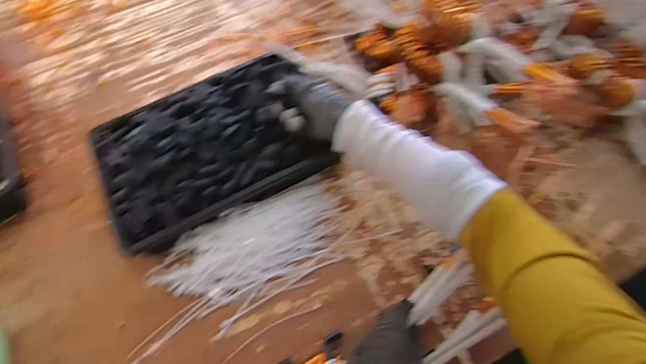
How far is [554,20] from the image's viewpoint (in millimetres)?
619

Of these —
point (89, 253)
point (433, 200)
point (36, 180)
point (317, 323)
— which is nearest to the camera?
point (433, 200)

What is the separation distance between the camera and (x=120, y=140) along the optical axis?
0.56 metres

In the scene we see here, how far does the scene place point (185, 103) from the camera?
0.59m

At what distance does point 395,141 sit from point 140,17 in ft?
2.29

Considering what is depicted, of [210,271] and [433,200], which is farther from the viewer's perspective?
[210,271]

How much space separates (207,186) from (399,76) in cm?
35.2

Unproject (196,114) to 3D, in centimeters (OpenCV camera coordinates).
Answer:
(-19.9, -10.5, 57.9)

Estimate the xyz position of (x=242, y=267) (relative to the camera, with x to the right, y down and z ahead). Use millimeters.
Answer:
(-113, 120, 520)

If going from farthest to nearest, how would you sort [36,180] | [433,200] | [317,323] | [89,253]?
1. [36,180]
2. [89,253]
3. [317,323]
4. [433,200]

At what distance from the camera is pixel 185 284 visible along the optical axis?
0.51 metres

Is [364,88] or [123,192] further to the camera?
[364,88]

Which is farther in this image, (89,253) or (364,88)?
(364,88)

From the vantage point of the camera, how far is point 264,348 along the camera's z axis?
0.48 m

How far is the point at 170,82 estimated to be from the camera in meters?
0.73

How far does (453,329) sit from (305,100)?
0.35 m

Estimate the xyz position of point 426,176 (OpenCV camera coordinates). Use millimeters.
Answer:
(111, -6, 399)

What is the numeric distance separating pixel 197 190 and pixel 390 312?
29.9 centimetres

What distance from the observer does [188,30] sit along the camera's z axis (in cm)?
78.5

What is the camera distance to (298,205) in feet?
1.87

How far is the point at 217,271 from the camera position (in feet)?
1.69

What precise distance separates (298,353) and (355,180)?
10.36 inches

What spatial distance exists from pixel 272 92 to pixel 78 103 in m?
0.45
